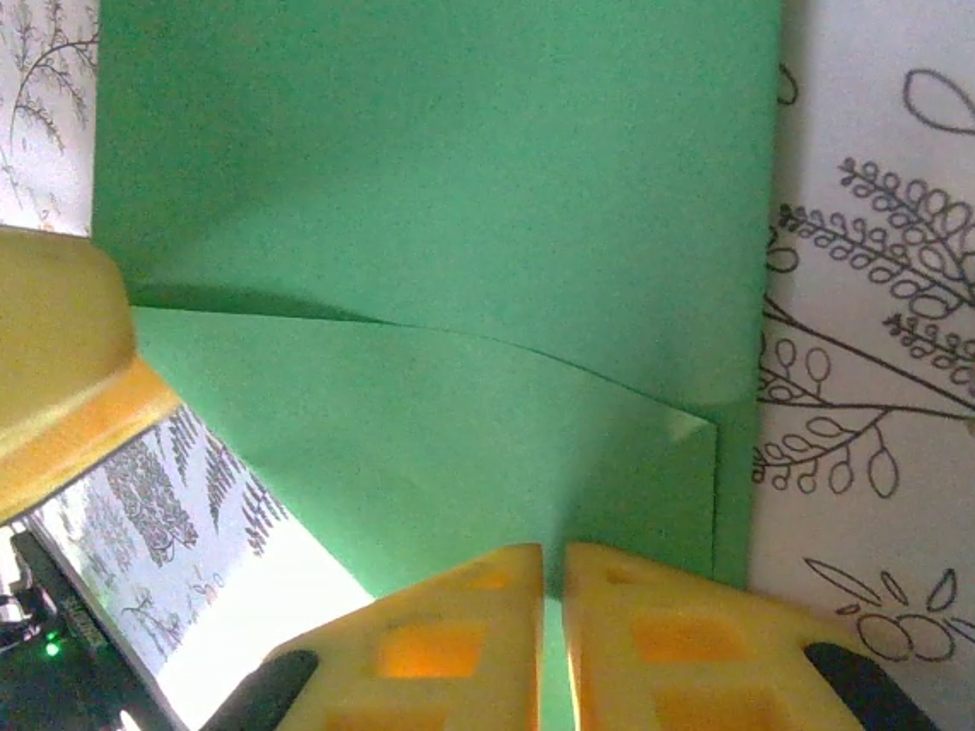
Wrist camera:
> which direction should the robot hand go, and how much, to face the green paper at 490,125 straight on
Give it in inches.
Left 0.3 inches, up 2.3 inches
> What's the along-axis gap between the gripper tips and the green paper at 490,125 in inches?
About 0.5 inches
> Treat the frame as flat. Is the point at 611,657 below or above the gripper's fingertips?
Below
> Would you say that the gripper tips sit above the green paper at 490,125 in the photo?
No
